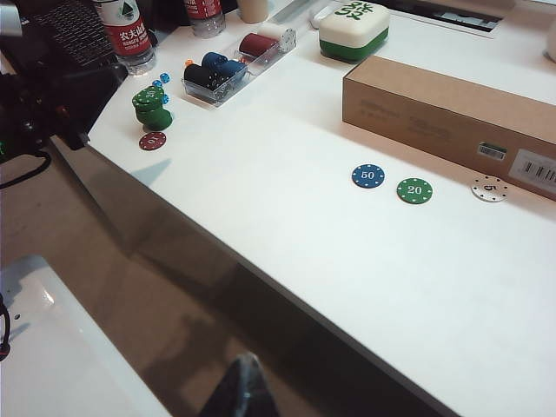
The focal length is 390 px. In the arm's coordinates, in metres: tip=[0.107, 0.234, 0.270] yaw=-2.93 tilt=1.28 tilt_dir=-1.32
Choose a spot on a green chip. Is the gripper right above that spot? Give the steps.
Green chip: at (414, 191)
Spot straight below the gripper: below the picture
Gap right in the picture ≈ 0.121 m
Gap up in the picture ≈ 0.281 m
Picture right, in the arm's axes = (cos(yaw), sin(yaw)) = (cos(-2.93), sin(-2.93)) = (-0.978, -0.210)
Picture up, in the arm's axes = (-sin(yaw), cos(yaw)) = (0.210, -0.978)
Move = gap right × picture right + gap up × picture up = 0.121 × (-0.978, -0.210) + 0.281 × (0.210, -0.978) = (-0.059, -0.300) m
Target = tip + move = (0.107, 0.234) + (-0.059, -0.300) = (0.048, -0.066) m
Distance to move = √((-0.059)² + (-0.300)²) = 0.306 m
Lined up (within 0.02 m)? 0.306 ≥ 0.02, so no
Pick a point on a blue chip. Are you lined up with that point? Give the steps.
Blue chip: at (367, 175)
Spot straight below the gripper: below the picture
Gap right in the picture ≈ 0.072 m
Gap up in the picture ≈ 0.313 m
Picture right, in the arm's axes = (cos(yaw), sin(yaw)) = (cos(-2.93), sin(-2.93)) = (-0.978, -0.210)
Picture up, in the arm's axes = (-sin(yaw), cos(yaw)) = (0.210, -0.978)
Move = gap right × picture right + gap up × picture up = 0.072 × (-0.978, -0.210) + 0.313 × (0.210, -0.978) = (-0.005, -0.321) m
Target = tip + move = (0.107, 0.234) + (-0.005, -0.321) = (0.102, -0.087) m
Distance to move = √((-0.005)² + (-0.321)²) = 0.321 m
Lined up (within 0.02 m)? 0.321 ≥ 0.02, so no
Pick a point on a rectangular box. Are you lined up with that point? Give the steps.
Rectangular box: at (452, 114)
Spot straight below the gripper: below the picture
Gap right in the picture ≈ 0.163 m
Gap up in the picture ≈ 0.334 m
Picture right, in the arm's axes = (cos(yaw), sin(yaw)) = (cos(-2.93), sin(-2.93)) = (-0.978, -0.210)
Picture up, in the arm's axes = (-sin(yaw), cos(yaw)) = (0.210, -0.978)
Move = gap right × picture right + gap up × picture up = 0.163 × (-0.978, -0.210) + 0.334 × (0.210, -0.978) = (-0.089, -0.361) m
Target = tip + move = (0.107, 0.234) + (-0.089, -0.361) = (0.018, -0.127) m
Distance to move = √((-0.089)² + (-0.361)²) = 0.372 m
Lined up (within 0.02 m)? 0.372 ≥ 0.02, so no
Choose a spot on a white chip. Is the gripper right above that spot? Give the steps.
White chip: at (490, 189)
Spot straight below the gripper: below the picture
Gap right in the picture ≈ 0.200 m
Gap up in the picture ≈ 0.276 m
Picture right, in the arm's axes = (cos(yaw), sin(yaw)) = (cos(-2.93), sin(-2.93)) = (-0.978, -0.210)
Picture up, in the arm's axes = (-sin(yaw), cos(yaw)) = (0.210, -0.978)
Move = gap right × picture right + gap up × picture up = 0.200 × (-0.978, -0.210) + 0.276 × (0.210, -0.978) = (-0.138, -0.312) m
Target = tip + move = (0.107, 0.234) + (-0.138, -0.312) = (-0.031, -0.078) m
Distance to move = √((-0.138)² + (-0.312)²) = 0.341 m
Lined up (within 0.02 m)? 0.341 ≥ 0.02, so no
